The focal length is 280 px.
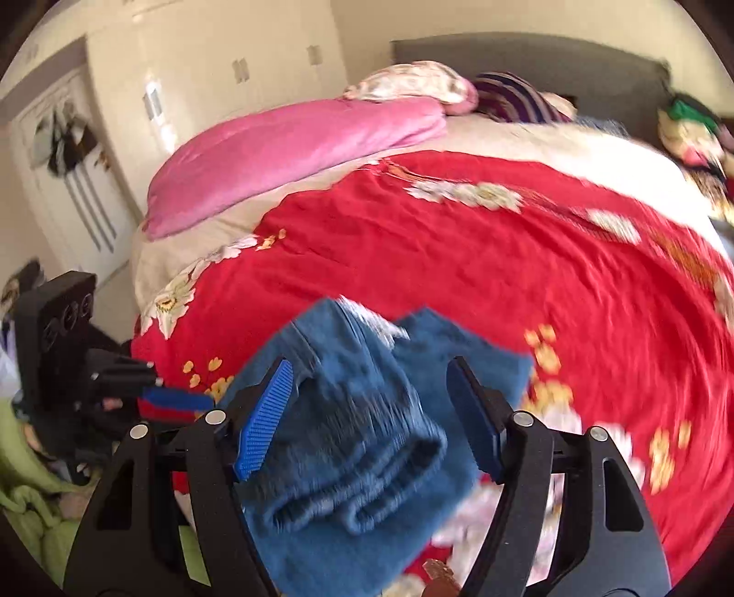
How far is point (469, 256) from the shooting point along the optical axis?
31.0cm

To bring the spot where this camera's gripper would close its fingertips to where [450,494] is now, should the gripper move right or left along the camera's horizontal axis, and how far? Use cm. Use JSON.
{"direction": "right", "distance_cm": 4.9}

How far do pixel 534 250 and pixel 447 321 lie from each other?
167 millimetres

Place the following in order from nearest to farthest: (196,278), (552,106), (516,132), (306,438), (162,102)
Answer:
(306,438) → (196,278) → (516,132) → (552,106) → (162,102)

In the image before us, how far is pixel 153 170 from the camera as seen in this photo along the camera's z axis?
1552 mm

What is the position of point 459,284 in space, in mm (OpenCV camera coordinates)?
(97, -10, 284)

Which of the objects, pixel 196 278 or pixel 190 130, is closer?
pixel 196 278

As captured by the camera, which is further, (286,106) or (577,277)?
(286,106)

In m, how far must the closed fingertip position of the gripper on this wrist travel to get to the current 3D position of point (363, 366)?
0.053

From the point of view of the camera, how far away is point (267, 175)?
682 millimetres

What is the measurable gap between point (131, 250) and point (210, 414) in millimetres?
969

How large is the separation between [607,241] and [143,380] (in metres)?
0.537

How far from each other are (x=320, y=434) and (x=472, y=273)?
0.737 feet

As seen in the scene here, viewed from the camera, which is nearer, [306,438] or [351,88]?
[306,438]

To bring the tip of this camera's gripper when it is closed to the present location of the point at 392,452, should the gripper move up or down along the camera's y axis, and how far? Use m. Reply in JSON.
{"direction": "down", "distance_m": 0.049}

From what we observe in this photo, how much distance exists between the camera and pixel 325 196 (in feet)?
1.524

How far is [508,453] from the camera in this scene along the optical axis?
2.62 inches

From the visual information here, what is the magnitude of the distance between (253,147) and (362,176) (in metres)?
0.361

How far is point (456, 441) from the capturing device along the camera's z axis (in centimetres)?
15.2

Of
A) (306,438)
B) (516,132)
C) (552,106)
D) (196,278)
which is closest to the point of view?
(306,438)

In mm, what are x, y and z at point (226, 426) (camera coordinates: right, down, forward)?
(-40, 38, 67)

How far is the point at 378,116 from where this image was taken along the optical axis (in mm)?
757

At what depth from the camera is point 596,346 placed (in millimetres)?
192

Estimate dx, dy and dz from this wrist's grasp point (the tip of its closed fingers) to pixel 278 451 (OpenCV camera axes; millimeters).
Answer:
(-53, 57, 14)

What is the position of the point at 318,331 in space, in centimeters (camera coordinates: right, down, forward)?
(-3.6, 2.9, 21.0)

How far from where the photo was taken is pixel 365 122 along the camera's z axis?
74.4 centimetres

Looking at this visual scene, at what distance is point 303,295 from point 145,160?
2.200 meters
